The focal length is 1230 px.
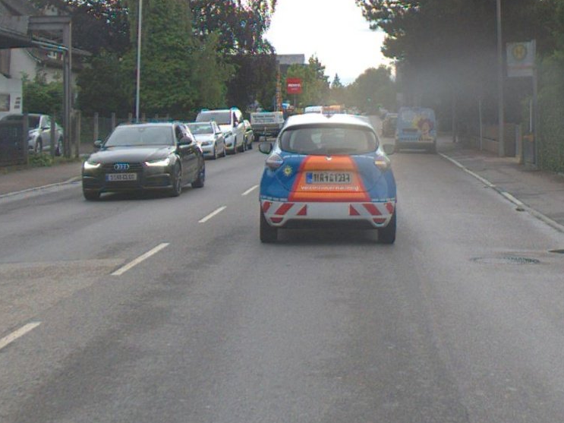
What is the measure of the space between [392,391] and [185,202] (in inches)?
613

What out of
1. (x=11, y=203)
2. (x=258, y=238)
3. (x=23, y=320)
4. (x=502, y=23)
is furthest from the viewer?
(x=502, y=23)

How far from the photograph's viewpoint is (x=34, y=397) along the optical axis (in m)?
6.81

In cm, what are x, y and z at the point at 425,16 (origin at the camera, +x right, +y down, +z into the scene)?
(647, -837, 5461)

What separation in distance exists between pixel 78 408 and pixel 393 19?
51.1 m

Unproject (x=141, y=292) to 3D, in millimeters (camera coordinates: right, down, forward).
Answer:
(-1207, 665, 10777)

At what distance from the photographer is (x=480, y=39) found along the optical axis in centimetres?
5294

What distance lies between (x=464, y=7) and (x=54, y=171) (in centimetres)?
2371

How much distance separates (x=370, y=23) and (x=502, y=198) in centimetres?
3379

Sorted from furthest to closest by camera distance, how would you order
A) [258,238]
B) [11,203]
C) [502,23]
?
1. [502,23]
2. [11,203]
3. [258,238]

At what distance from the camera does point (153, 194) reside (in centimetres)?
2459

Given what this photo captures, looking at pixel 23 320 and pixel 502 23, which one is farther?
pixel 502 23

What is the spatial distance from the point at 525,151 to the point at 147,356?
31738mm

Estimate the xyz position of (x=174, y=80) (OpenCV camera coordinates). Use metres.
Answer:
(-5.39, -6.35, 62.32)

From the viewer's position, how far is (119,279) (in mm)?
11634

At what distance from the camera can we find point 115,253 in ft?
46.1

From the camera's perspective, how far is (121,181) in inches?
976

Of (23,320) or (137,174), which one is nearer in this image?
(23,320)

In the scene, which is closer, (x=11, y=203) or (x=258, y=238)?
(x=258, y=238)

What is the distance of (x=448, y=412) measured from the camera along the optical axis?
257 inches

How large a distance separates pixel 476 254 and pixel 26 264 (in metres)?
4.99

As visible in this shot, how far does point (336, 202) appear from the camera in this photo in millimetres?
14266

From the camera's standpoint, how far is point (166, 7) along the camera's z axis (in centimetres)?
6270
